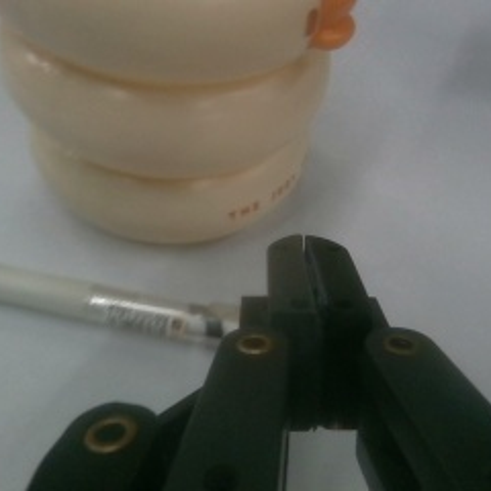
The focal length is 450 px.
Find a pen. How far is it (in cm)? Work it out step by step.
Pixel: (74, 299)
Opposite edges: (75, 318), (81, 282)
Size in the image = sqrt((81 - 75)**2 + (318 - 282)**2) = 36 px
Actual size ~ 1.1 cm
Distance from the camera = focal length * actual size / size in the image = 450 * 1.1 / 36 = 13.8 cm
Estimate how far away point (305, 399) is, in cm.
7.2
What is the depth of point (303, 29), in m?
0.102
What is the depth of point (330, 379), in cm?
7.5
